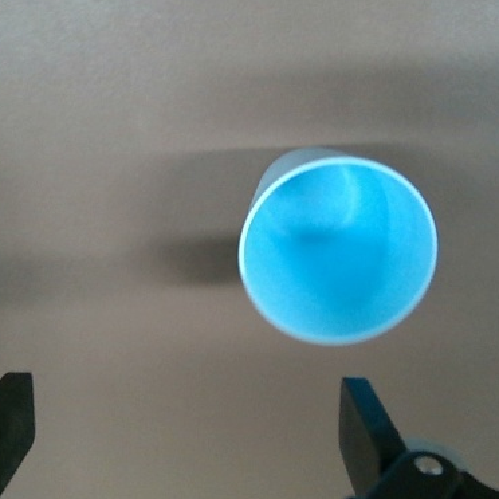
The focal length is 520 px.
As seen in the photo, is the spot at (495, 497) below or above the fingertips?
below

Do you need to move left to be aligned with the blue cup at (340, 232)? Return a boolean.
false

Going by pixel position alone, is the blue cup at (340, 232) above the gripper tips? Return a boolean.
true

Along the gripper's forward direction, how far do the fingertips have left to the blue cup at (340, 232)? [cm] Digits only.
11.8

